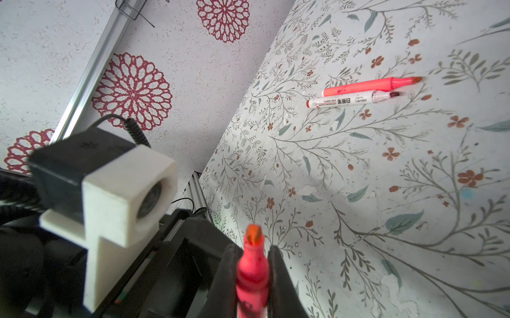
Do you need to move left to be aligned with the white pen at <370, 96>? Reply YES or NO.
NO.
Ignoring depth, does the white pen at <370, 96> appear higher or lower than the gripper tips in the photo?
Higher.
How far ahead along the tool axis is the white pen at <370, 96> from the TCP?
Approx. 16.3 centimeters.
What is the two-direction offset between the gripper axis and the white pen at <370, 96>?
Right 14.8 centimeters, up 4.9 centimeters.
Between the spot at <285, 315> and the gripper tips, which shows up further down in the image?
The spot at <285, 315>.
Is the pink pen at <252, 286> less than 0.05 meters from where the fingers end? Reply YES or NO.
YES.
